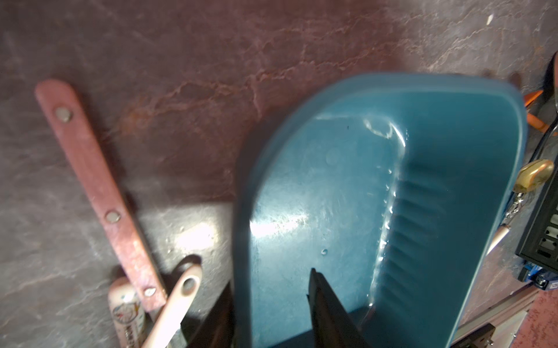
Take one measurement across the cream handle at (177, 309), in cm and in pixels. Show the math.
True span ≈ 1.3 cm
Opposite edges: (165, 303), (185, 314)
Span in the image = √((185 - 165)² + (314 - 303)²) = 23 px
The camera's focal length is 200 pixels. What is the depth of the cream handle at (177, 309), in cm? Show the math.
Depth = focal length × true span / span in the image = 200 × 1.3 / 23 = 11.3 cm
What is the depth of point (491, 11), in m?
0.160
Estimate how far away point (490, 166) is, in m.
0.124
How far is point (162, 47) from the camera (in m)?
0.091
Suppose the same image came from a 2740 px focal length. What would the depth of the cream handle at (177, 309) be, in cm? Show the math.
Depth = focal length × true span / span in the image = 2740 × 1.3 / 23 = 154.9 cm
